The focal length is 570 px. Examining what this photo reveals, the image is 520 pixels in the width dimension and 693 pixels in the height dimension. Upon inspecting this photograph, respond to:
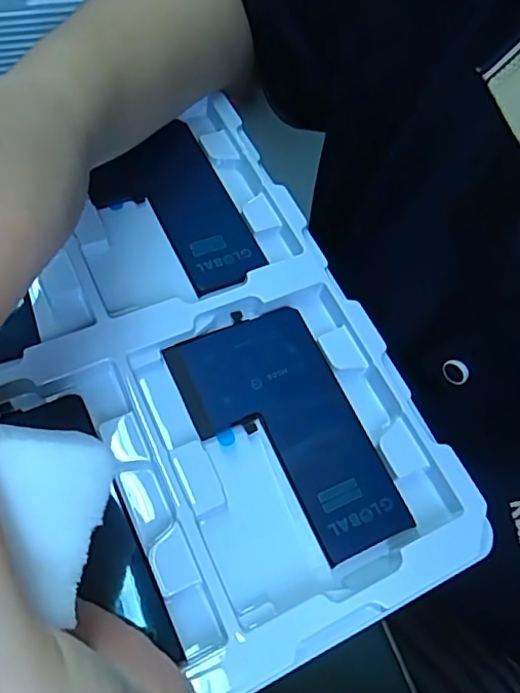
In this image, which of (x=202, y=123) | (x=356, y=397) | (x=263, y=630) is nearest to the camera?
(x=263, y=630)

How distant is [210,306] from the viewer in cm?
25.7

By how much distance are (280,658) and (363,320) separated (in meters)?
0.142

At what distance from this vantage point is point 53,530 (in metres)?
0.155

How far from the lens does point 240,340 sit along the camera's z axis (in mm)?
257

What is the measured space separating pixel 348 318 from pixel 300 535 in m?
0.099

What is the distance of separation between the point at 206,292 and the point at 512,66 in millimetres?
151

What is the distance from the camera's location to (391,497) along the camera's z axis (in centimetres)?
23.3

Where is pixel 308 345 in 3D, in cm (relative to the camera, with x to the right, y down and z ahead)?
(2.2, -0.1, 26.1)

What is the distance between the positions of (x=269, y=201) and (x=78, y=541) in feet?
0.635

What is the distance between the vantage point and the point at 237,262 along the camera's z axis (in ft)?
0.907

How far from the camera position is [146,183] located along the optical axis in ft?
0.975

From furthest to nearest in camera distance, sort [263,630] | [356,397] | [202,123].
[202,123] → [356,397] → [263,630]

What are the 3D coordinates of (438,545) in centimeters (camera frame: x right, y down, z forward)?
(6.8, 7.6, 22.1)

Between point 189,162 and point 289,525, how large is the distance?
19.3 centimetres

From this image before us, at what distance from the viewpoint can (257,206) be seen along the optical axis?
294 mm

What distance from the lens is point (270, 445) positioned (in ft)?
0.792

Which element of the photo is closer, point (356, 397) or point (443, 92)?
point (443, 92)

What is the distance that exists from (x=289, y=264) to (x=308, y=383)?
2.33 inches

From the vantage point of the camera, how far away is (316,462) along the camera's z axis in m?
0.238

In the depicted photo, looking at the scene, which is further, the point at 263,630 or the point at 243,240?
the point at 243,240

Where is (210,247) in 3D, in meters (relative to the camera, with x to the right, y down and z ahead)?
(-0.024, -0.048, 0.279)

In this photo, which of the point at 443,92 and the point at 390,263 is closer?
the point at 443,92
